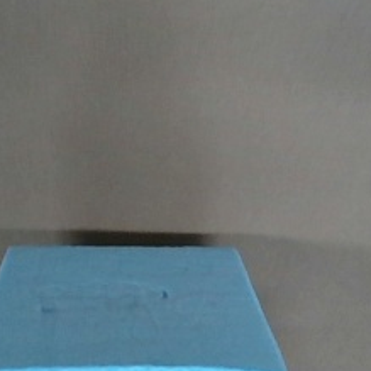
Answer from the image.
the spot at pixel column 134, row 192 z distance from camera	18.3 centimetres
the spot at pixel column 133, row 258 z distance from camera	16.3 centimetres
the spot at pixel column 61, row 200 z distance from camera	18.4 centimetres
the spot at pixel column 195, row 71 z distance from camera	17.1 centimetres
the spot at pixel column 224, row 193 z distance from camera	18.3 centimetres
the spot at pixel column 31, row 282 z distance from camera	14.6 centimetres
